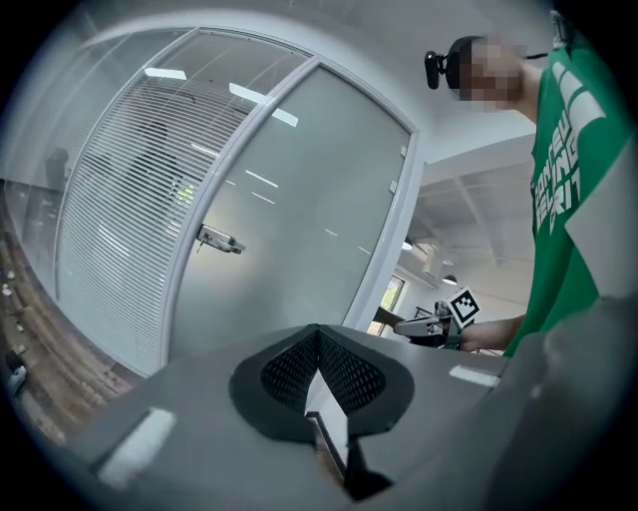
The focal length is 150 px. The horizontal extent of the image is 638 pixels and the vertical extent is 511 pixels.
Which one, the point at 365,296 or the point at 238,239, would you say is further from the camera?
the point at 365,296

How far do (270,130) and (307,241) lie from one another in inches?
22.39

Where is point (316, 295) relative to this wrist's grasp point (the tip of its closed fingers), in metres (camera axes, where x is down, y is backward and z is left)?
(0.160, -0.622, 0.022)

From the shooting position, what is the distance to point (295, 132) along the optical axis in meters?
0.62

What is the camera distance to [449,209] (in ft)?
7.99

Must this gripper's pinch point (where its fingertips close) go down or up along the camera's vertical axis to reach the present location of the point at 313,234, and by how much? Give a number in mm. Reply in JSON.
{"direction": "up", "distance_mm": 143}

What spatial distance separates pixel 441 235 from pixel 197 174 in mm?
4680

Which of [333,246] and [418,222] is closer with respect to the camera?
[333,246]

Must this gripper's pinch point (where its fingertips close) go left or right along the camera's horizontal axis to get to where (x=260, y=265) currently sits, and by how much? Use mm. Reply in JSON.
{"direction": "left", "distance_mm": 267}

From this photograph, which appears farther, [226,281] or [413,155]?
[413,155]

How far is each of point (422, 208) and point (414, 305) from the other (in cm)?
381.2

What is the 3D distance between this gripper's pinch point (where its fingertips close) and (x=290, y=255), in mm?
584

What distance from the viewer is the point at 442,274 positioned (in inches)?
165.98

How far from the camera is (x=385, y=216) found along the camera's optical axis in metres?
0.81

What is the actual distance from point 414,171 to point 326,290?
0.92 meters

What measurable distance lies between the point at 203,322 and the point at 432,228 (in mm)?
4436

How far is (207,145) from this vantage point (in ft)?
1.54

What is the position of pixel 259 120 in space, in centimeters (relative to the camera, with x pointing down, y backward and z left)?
(-60.1, -52.3, 26.9)

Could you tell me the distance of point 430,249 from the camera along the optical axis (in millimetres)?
2889

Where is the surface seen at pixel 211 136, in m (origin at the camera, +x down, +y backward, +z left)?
(-0.505, -0.468, 0.463)

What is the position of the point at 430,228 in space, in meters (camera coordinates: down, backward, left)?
(-0.636, -3.298, -2.813)

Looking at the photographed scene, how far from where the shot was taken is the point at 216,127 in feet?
1.53

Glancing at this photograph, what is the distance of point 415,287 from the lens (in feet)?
15.87

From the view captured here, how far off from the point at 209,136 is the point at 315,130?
0.50 metres

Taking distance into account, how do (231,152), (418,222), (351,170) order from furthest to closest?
(418,222)
(351,170)
(231,152)

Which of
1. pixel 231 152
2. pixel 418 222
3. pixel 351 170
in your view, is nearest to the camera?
pixel 231 152

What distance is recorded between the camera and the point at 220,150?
49.3cm
